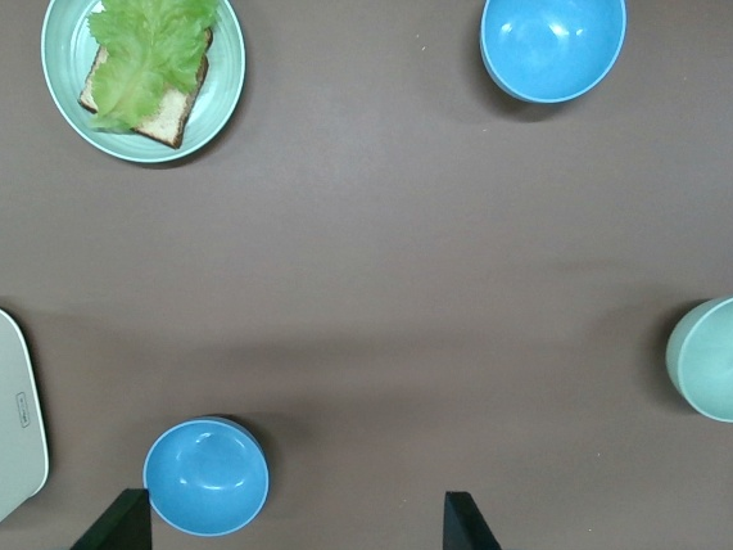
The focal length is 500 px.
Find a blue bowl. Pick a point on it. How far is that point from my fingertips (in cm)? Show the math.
Where the fingertips would meet: at (300, 502), depth ≈ 16.4 cm
Blue bowl: at (548, 50), depth ≈ 50.0 cm
Ahead = object depth − fingertip depth = 50.0 − 16.4 = 33.6 cm
Right of the fingertips ≈ 23.1 cm
Down from the fingertips ≈ -32.9 cm
Distance = √(ahead² + right² + down²) = √(33.6² + 23.1² + (-32.9)²) = 52.4 cm
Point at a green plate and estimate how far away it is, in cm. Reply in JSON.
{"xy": [68, 45], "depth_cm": 49.2}
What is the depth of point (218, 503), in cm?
57.9
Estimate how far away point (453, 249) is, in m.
0.547
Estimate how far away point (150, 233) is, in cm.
54.2
